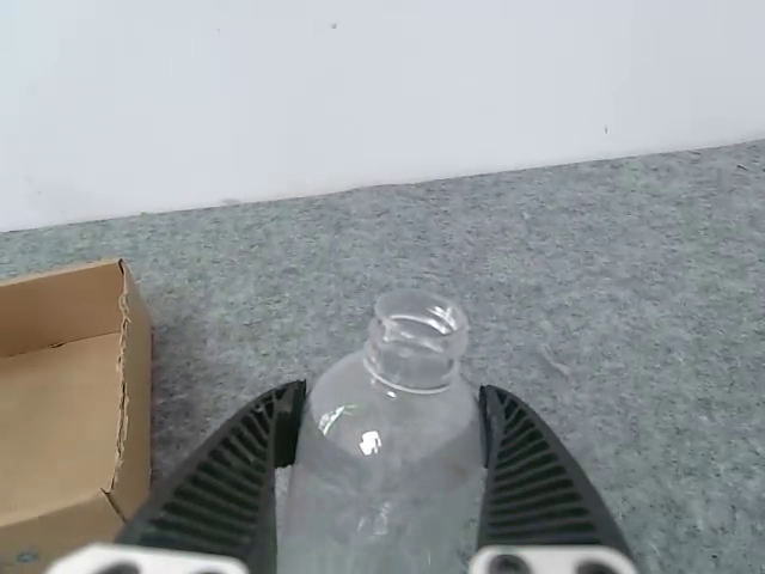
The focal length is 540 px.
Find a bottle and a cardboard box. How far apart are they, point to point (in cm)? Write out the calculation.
Bottle: at (384, 493), depth ≈ 11.9 cm
Cardboard box: at (75, 329), depth ≈ 36.1 cm
Difference in the image plane ≈ 21.1 cm
Depth difference = 36.1 - 11.9 = 24.2 cm
Total distance = √(difference in the image plane² + depth difference²) = √(21.1² + 24.2²) = 32.1 cm
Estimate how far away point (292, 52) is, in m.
0.430
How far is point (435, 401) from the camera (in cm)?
12.2
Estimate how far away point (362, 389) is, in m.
0.122
